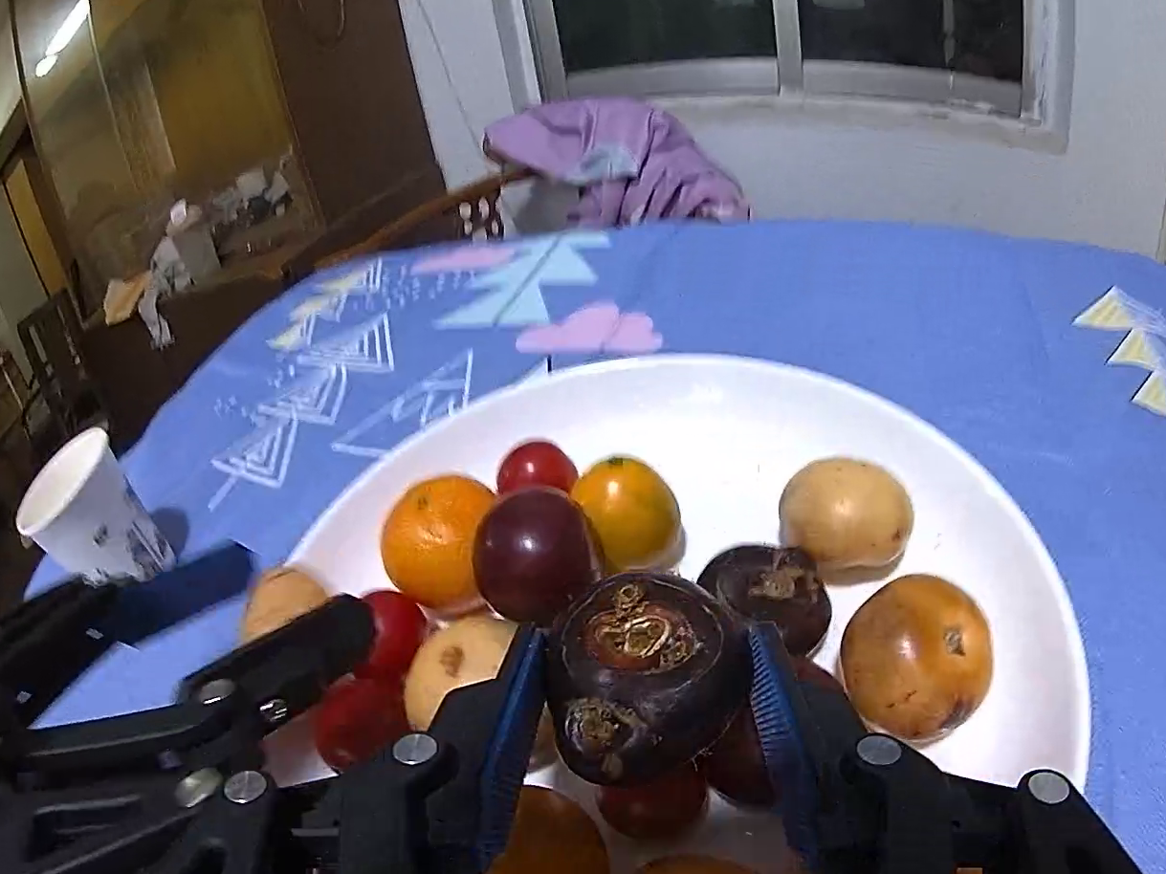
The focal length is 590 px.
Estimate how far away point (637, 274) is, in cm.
36.3
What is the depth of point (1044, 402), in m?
0.244
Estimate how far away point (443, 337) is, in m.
0.355
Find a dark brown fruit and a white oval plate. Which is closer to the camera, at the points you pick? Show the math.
Dark brown fruit: pixel (647, 672), depth ≈ 10.8 cm
White oval plate: pixel (721, 426), depth ≈ 22.8 cm
Comparison: 10.8 < 22.8
Closer: dark brown fruit
